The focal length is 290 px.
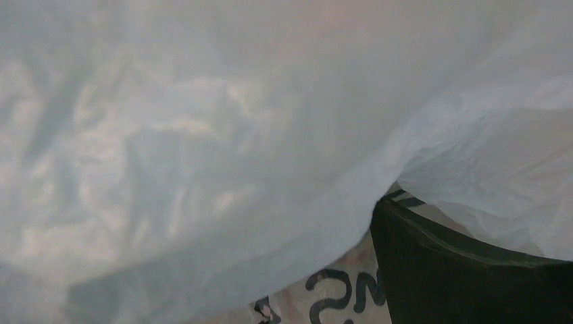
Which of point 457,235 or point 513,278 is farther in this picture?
point 457,235

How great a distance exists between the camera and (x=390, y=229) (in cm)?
11.1

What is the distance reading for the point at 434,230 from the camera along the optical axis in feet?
0.305

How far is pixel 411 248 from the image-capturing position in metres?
0.092

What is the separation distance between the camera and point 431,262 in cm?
7.9

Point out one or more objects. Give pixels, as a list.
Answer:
- plastic bag (223, 148)

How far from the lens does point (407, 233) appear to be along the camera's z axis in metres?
0.095

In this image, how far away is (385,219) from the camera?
0.117m

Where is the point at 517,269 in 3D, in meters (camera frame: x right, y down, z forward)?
(0.038, 0.019, 0.049)

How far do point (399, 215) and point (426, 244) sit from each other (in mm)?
25

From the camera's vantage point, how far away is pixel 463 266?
6.5 centimetres

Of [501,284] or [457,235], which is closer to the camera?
[501,284]

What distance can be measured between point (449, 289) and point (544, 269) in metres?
0.031

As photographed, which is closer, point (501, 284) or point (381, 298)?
point (501, 284)

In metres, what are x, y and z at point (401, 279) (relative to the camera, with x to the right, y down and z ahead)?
(0.038, 0.041, 0.100)

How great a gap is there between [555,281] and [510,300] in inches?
0.41

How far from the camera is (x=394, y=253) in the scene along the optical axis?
0.354 ft

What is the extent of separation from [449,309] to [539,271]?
32mm
